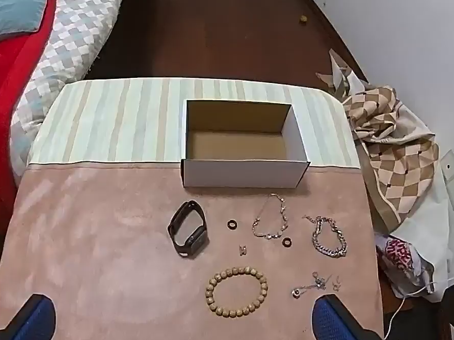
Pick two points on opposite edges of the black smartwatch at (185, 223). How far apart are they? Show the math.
True size ~ 6.8 cm
Opposite edges: (179, 207), (198, 251)
Size in pixels = sqrt((198 - 179)**2 + (251 - 207)**2) = 48 px
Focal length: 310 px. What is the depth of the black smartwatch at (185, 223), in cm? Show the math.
Depth = focal length * true size / size in pixels = 310 * 6.8 / 48 = 43.9 cm
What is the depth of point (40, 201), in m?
0.463
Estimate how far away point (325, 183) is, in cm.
47.5
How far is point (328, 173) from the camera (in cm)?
48.4
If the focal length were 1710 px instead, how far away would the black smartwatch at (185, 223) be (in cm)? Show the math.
Depth = focal length * true size / size in pixels = 1710 * 6.8 / 48 = 242.2 cm
